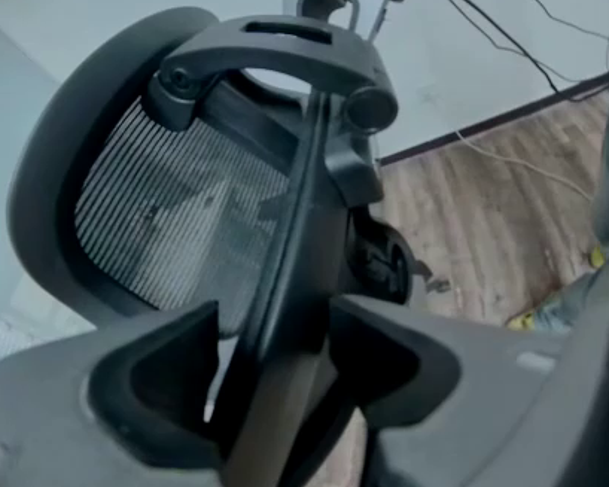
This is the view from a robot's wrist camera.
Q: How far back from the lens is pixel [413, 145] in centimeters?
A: 111.9 cm
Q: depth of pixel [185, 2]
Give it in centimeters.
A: 50.6 cm
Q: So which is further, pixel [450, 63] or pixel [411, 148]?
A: pixel [411, 148]
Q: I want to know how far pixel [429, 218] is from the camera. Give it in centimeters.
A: 103.2 cm
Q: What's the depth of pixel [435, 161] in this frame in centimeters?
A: 109.9 cm
